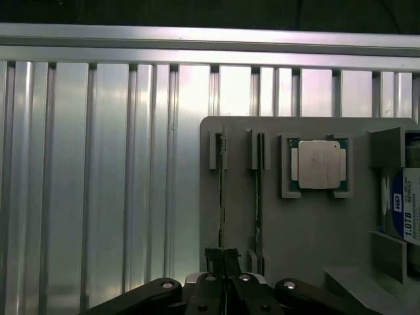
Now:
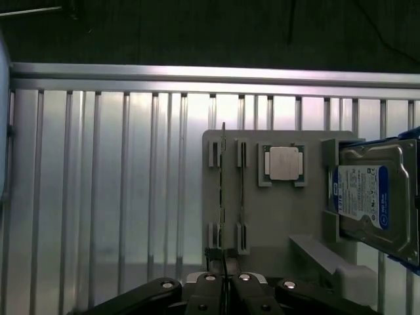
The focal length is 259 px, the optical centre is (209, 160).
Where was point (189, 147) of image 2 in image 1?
[182, 140]
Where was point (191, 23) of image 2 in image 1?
[190, 11]
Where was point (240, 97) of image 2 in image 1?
[253, 70]
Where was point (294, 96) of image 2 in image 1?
[330, 70]
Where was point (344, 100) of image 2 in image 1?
[400, 74]
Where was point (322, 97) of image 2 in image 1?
[370, 71]
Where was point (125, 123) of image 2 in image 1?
[90, 107]
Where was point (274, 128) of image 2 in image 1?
[302, 114]
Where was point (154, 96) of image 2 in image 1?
[132, 69]
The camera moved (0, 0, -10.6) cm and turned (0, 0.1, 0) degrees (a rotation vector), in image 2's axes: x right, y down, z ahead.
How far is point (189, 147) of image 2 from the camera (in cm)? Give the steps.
Same point in image 1: (182, 140)
Lens distortion: small
With the camera's turn undone = (182, 140) rotated by (0, -0.1, 0) degrees = (182, 140)
Parallax in x = 182 − 189 = -7 px, too small to triangulate
Estimated depth ≈ 35.4 cm
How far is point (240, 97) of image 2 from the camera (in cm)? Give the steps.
Same point in image 1: (253, 70)
Lens distortion: small
With the camera's turn undone = (253, 70) rotated by (0, -0.1, 0) degrees = (253, 70)
Parallax in y = 70 − 97 = -27 px
Pixels from centre = 70 − 160 = -90 px
Depth = (focal length × move down − pixels from centre × move ahead) ÷ parallax = (259 × 0 − (-90) × (-10.6)) ÷ (-27) = (0 − 954) ÷ (-27) = -954 ÷ (-27) = 35.3 cm
